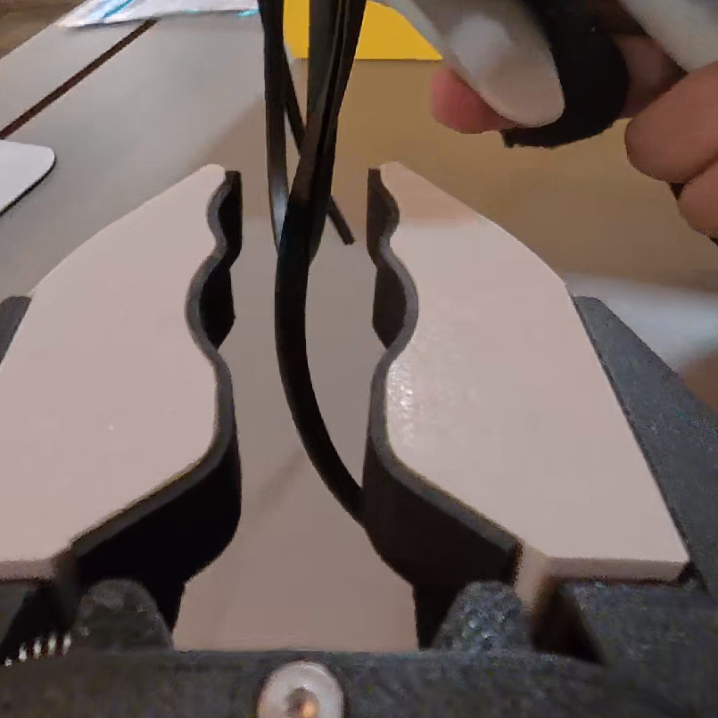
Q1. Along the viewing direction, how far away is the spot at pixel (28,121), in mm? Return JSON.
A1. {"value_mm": 524}

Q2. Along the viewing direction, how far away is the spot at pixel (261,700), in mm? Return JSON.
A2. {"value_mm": 56}

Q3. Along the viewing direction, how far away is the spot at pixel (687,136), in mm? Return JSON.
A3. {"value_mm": 155}

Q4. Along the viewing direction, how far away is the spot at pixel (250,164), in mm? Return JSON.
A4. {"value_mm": 378}

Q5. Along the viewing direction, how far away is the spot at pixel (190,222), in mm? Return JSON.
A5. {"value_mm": 105}

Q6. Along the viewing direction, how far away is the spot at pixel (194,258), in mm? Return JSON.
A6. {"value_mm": 98}

